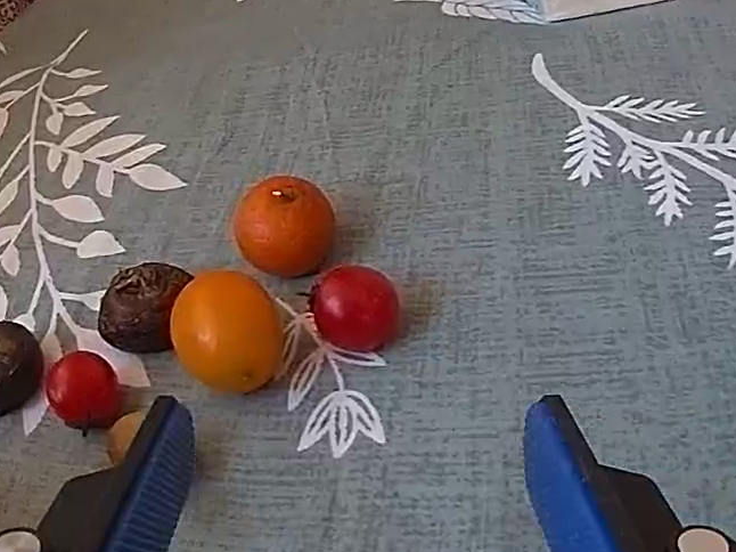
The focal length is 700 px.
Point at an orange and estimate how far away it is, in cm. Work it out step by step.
Position in the image: (223, 318)
Edge pixels: (226, 269), (226, 391)
Apparent size = 391 - 269 = 122 px
Physical size ≈ 4.1 cm
Distance from the camera = focal length × physical size / apparent size = 700 × 4.1 / 122 = 23.5 cm
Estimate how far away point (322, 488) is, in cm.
20.1
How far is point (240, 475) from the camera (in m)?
0.211
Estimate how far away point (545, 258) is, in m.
0.252
